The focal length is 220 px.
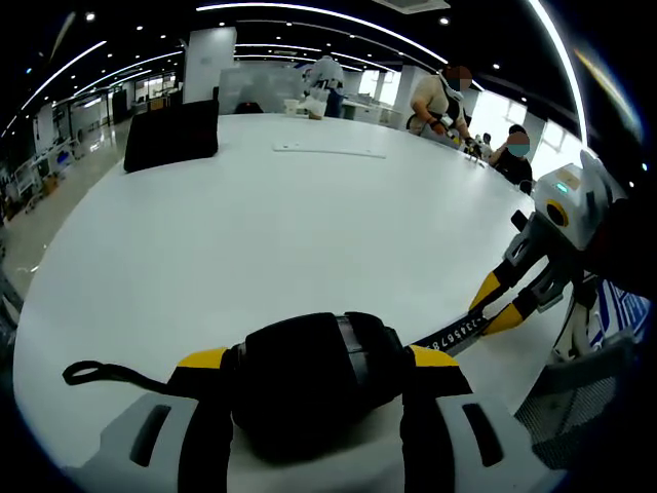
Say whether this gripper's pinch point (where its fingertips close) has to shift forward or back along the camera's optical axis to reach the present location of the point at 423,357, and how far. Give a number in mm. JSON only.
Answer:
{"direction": "back", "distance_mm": 28}

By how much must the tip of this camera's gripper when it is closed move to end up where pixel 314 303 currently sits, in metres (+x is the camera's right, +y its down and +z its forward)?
(-0.011, -0.012, 0.069)

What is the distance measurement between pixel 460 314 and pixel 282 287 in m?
0.189

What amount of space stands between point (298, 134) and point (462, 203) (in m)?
0.497

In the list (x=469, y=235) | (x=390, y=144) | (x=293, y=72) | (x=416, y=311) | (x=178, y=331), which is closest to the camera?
(x=178, y=331)

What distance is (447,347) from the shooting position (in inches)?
5.30

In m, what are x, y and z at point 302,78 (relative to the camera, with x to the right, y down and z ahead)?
(-0.108, -0.865, 0.845)

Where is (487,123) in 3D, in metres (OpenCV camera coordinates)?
(3.964, -3.064, 3.479)

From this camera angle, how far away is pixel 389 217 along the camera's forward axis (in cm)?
31.0

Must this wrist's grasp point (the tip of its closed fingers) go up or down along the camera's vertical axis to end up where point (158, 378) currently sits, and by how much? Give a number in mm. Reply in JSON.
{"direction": "down", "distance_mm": 36}

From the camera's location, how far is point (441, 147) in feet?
3.535

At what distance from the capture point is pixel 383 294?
0.203 metres

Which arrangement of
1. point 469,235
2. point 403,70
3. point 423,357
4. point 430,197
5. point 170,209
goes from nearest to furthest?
point 423,357 < point 170,209 < point 469,235 < point 430,197 < point 403,70

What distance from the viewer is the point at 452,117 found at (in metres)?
1.067

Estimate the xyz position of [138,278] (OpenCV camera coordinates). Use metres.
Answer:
(-0.187, 0.029, 0.159)

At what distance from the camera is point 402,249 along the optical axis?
261mm

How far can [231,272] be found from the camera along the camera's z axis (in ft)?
0.626

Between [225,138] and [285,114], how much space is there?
0.500m

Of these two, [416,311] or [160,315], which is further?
[416,311]

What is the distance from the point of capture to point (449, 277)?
0.773 feet

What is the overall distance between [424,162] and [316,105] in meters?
0.520

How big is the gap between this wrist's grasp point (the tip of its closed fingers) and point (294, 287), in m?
0.087

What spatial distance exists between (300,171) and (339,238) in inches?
7.56

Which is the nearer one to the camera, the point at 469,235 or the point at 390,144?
the point at 469,235

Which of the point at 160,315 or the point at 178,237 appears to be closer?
the point at 160,315

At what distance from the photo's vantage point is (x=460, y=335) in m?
0.147

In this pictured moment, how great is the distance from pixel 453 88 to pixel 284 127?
119.9 centimetres
